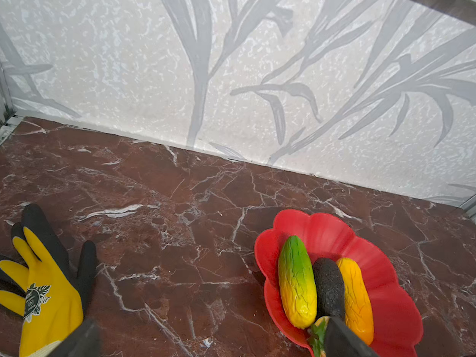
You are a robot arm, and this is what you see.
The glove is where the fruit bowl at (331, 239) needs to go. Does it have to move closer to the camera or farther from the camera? closer
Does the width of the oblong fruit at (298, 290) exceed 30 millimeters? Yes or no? yes
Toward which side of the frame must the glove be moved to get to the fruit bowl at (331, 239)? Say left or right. right
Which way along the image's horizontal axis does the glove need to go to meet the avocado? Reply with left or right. right
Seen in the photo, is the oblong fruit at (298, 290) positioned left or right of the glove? right
